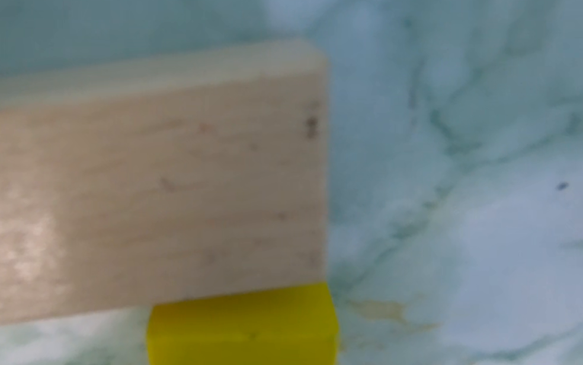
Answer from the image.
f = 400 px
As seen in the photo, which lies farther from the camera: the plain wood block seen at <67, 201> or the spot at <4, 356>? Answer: the spot at <4, 356>
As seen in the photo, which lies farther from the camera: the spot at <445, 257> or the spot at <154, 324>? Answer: the spot at <445, 257>
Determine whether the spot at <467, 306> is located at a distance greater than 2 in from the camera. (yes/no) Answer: yes
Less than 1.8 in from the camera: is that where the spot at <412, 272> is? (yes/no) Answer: no
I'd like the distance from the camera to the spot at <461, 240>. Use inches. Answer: about 3.1 in
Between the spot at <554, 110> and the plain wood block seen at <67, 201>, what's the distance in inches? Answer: about 2.9 in
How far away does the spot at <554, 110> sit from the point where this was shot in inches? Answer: about 2.8 in
